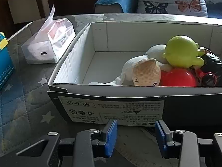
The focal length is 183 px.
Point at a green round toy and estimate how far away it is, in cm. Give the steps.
Location: (180, 51)
Opposite edges: (182, 68), (186, 36)
Span in pixels = sqrt((186 - 182)**2 + (68 - 36)**2) = 32 px
Actual span ~ 4.7 cm
Distance from the camera = focal length * actual span / span in pixels = 183 * 4.7 / 32 = 26.9 cm
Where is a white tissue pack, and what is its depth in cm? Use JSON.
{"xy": [49, 44], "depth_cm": 33.3}
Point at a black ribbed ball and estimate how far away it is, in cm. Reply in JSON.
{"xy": [214, 69], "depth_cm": 24.7}
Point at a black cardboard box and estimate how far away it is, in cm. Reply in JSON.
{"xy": [208, 106], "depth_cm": 19.2}
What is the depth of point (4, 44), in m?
0.302
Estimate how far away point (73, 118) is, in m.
0.226
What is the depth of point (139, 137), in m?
0.222
